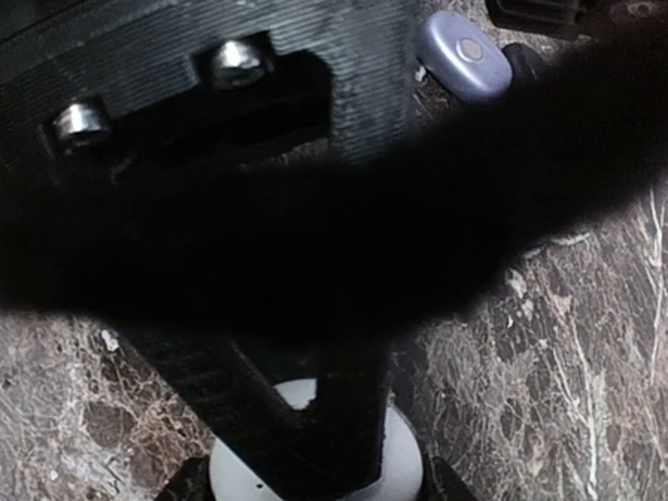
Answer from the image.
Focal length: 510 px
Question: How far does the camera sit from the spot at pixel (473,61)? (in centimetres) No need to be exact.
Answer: 26 cm

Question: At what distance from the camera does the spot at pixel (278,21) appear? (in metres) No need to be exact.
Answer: 0.05 m

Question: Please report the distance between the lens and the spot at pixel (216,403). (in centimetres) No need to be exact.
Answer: 7 cm

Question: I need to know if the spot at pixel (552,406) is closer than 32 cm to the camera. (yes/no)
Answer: yes

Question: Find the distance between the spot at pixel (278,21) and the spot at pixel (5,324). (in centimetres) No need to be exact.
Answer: 15 cm

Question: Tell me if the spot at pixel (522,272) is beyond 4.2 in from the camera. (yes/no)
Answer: yes

